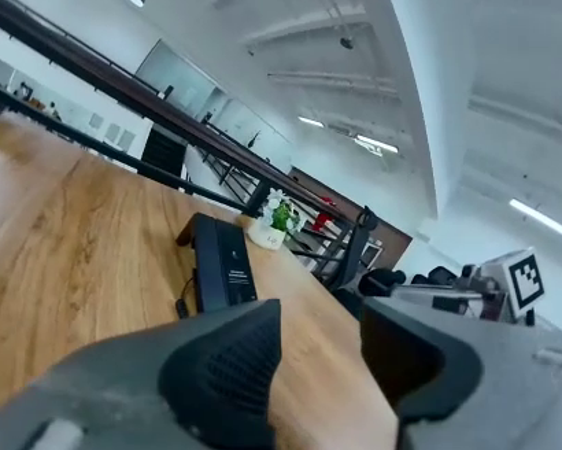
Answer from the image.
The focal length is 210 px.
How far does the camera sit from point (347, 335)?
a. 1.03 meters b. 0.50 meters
b

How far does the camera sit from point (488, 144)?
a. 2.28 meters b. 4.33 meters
a

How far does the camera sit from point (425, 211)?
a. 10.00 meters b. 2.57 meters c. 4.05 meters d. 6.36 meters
c

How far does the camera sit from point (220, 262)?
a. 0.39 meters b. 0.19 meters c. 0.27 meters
a

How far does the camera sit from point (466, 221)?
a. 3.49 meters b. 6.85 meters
a

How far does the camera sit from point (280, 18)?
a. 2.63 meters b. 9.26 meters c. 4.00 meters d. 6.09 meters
a

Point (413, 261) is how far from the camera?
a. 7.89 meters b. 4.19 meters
b

